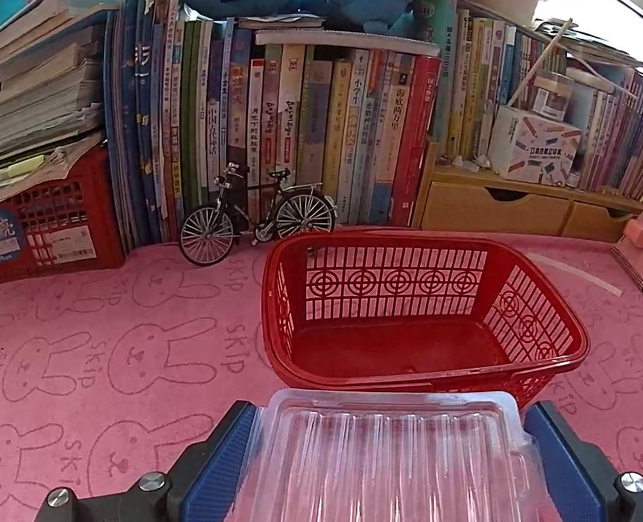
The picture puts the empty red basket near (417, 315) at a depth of 335 mm.
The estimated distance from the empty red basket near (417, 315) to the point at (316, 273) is 106 mm.
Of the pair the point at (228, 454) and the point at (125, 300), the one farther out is the point at (125, 300).
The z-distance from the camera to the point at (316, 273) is 305 mm.
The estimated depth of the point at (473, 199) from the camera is 445 mm.
